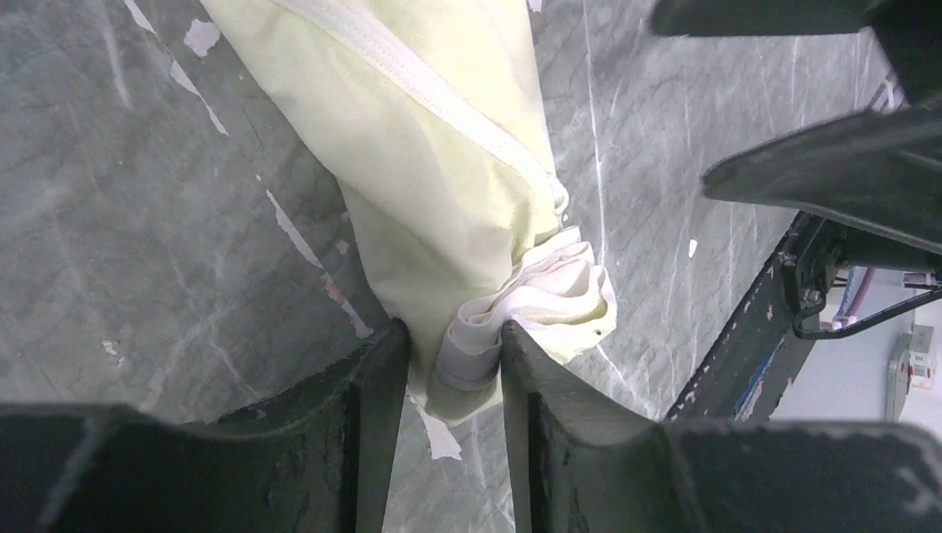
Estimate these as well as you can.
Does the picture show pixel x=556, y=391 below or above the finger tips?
below
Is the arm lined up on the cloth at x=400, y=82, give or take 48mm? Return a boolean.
false
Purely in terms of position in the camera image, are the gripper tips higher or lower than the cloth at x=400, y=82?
lower
